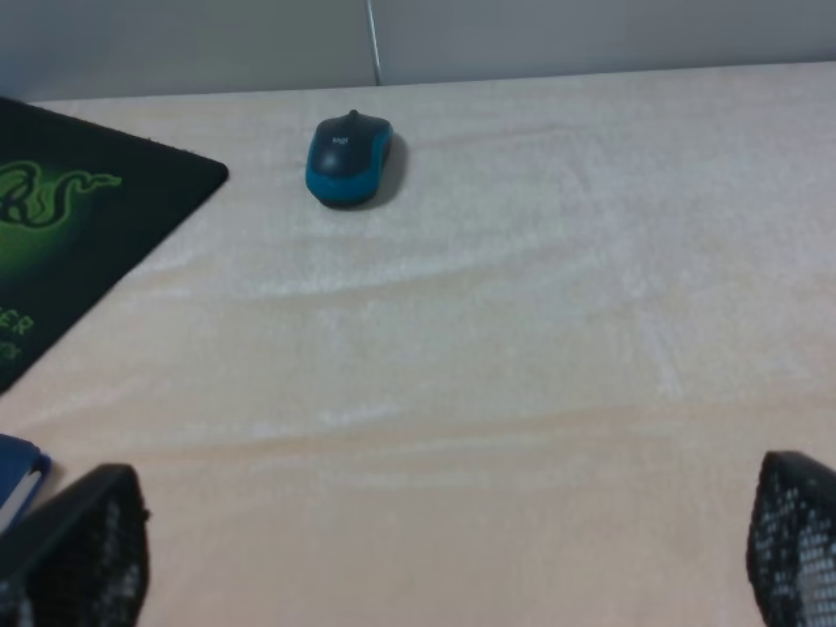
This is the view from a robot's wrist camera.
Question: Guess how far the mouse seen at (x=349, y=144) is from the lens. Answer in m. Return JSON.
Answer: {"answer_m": 0.551}

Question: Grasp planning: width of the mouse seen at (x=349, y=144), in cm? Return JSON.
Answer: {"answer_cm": 5.3}

